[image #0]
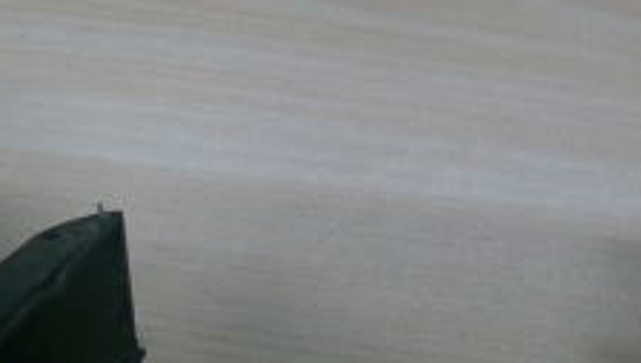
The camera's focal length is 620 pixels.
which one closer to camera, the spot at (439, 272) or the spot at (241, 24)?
the spot at (439, 272)
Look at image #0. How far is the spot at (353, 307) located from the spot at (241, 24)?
7.5 centimetres
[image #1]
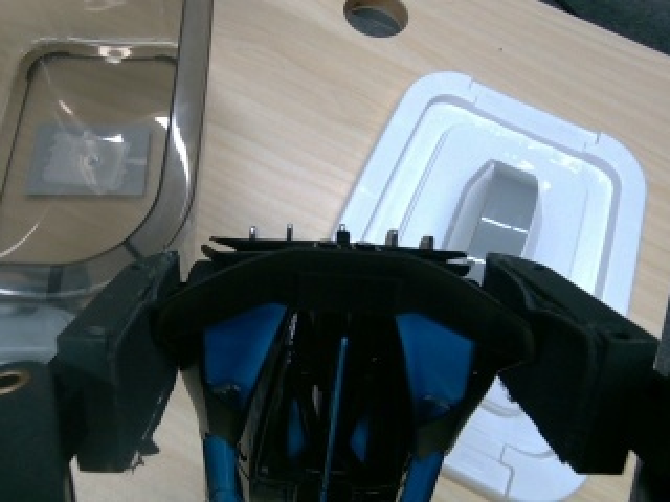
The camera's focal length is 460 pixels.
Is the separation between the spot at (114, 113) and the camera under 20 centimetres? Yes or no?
no
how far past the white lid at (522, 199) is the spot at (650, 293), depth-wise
4.0 centimetres
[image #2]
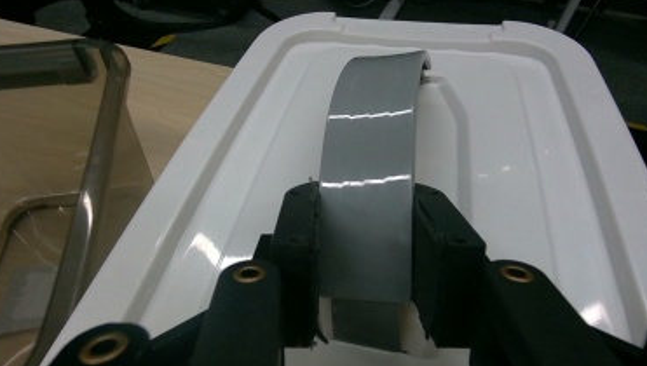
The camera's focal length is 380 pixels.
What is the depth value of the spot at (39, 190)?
32.8 centimetres
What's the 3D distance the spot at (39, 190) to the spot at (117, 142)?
18.5 centimetres
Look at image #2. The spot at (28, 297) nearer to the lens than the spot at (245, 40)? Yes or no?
yes
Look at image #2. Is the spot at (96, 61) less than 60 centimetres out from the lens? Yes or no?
yes
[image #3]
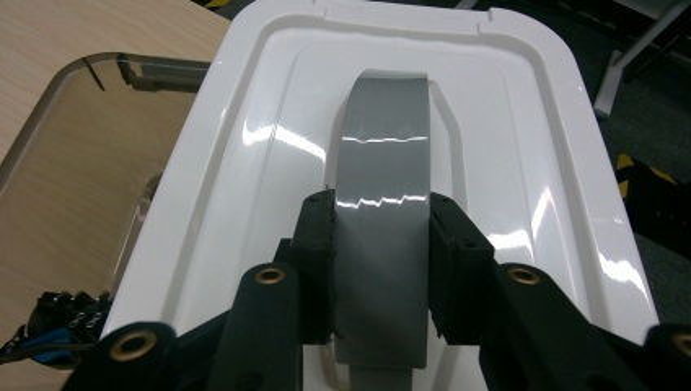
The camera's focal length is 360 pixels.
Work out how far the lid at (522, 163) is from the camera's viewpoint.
14.4 centimetres
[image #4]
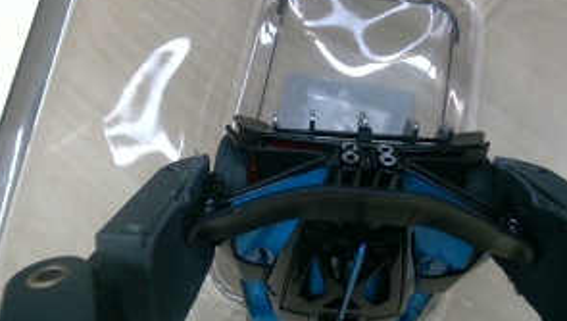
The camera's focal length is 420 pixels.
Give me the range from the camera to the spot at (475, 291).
20.5 centimetres
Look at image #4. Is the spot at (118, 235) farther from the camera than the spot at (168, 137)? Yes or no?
no
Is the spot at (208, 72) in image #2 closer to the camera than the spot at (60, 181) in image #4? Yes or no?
no
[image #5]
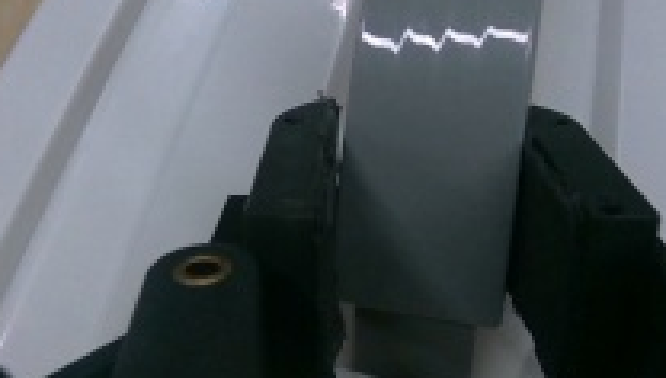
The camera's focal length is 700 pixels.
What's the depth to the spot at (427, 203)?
10.1 centimetres
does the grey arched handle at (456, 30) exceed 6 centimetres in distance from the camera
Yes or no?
yes
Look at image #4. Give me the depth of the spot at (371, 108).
22.4 centimetres
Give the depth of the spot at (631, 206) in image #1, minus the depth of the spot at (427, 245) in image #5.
20.8 centimetres
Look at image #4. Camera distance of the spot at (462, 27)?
22.9 centimetres
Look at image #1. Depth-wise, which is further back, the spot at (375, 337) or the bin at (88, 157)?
the bin at (88, 157)
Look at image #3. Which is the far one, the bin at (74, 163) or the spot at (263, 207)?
the bin at (74, 163)
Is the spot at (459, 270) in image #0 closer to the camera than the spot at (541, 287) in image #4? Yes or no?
no
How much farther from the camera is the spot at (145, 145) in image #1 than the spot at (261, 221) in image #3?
15.1 centimetres
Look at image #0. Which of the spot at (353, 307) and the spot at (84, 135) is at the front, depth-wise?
the spot at (353, 307)
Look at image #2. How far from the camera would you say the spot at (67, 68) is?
25.9 centimetres
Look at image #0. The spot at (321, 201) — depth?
12.4 centimetres
